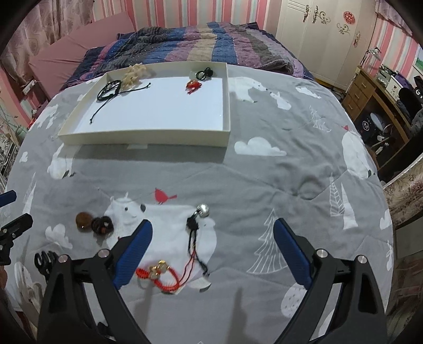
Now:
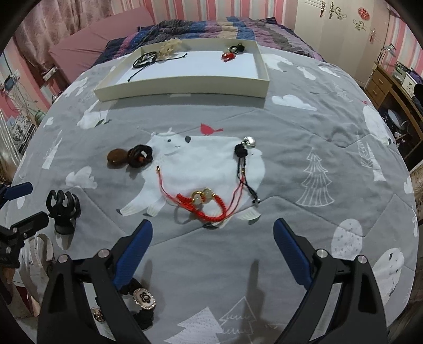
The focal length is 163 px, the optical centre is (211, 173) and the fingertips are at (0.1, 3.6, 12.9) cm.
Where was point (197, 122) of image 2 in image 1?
[151, 186]
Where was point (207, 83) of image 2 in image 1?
[163, 136]
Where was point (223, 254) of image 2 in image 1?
[180, 313]
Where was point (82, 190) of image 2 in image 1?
[60, 247]
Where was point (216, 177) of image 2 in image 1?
[169, 251]
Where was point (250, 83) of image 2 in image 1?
[207, 135]
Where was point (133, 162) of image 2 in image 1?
[97, 231]
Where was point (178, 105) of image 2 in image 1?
[135, 162]
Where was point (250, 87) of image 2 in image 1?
[208, 139]
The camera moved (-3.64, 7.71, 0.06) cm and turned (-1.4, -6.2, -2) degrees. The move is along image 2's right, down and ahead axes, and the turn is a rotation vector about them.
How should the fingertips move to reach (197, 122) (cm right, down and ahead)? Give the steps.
In image 1: (151, 186)
Lens distortion: small
Corrected for the turn = (151, 186) rotated by (1.4, 6.2, 2) degrees = (170, 180)
Shift in y = 180 - 122 = 58 px
Pixels from centre = 180 - 173 = 7 px
Depth = (focal length × move down - pixels from centre × move ahead) / shift = (163 × 7.71 - 7 × 0.06) / 58 = (1256.73 - 0.42) / 58 = 1256.31 / 58 = 21.7 cm
Right of the camera ≈ -2.0 cm
Down from the camera ≈ -7.1 cm
Offset = (right, down, depth) - fingertips = (-2.0, -7.1, 21.7) - (0.1, 3.6, 12.9) = (-2.1, -10.7, 8.8) cm
Between the fingers? no
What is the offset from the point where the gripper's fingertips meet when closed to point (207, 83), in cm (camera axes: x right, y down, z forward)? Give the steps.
In image 1: (163, 136)
Lens distortion: too large to triangulate
Depth by eye ≈ 21.9 cm
Right of the camera ≈ -0.6 cm
Down from the camera ≈ -13.6 cm
Offset = (right, down, depth) - fingertips = (-0.6, -13.6, 21.9) - (0.1, 3.6, 12.9) = (-0.7, -17.2, 9.0) cm
Between the fingers? no
